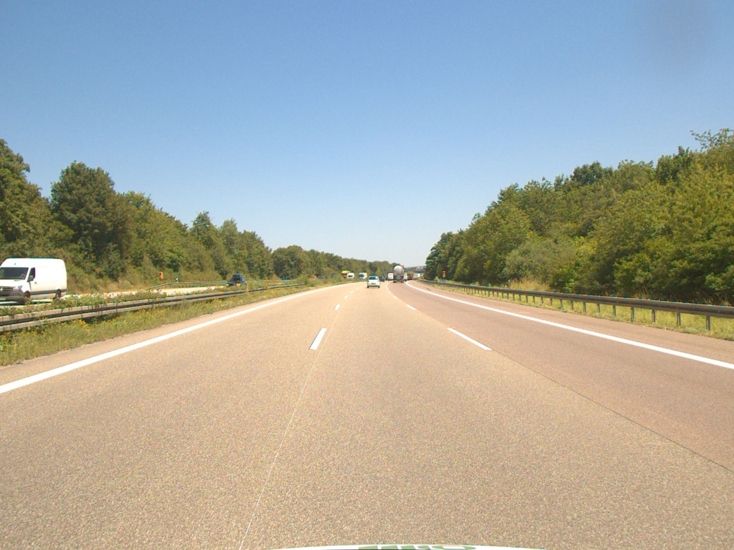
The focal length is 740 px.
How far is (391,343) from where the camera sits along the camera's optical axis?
17.6 meters

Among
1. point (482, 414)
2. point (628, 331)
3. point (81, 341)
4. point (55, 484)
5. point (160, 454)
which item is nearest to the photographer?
point (55, 484)

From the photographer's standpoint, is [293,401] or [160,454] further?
[293,401]

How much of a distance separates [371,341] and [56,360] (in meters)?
7.15

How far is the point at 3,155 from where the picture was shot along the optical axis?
7099 centimetres

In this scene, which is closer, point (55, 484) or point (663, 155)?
point (55, 484)

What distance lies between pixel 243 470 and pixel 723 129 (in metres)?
42.6

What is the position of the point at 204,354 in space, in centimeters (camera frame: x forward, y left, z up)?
(1499, 327, -153)

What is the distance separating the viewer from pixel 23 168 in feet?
244

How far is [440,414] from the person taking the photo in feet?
27.4

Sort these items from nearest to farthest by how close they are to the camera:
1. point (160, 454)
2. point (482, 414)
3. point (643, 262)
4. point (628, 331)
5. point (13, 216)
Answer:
point (160, 454) < point (482, 414) < point (628, 331) < point (643, 262) < point (13, 216)

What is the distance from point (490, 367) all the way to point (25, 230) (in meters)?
62.7

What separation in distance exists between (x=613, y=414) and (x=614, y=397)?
4.18 feet

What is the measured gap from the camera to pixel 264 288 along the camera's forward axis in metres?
56.3

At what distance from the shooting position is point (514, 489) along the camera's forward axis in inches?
212

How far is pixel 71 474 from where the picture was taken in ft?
19.3

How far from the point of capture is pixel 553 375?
38.4 ft

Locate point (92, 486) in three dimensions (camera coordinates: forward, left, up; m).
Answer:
(5.50, 2.02, -1.49)

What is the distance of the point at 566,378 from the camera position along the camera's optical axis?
11330mm

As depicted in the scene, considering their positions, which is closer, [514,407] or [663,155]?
[514,407]

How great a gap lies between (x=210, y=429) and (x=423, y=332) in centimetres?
1380

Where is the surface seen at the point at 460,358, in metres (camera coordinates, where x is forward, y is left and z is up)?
(14.32, -1.81, -1.54)

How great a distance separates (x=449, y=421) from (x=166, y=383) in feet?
16.1
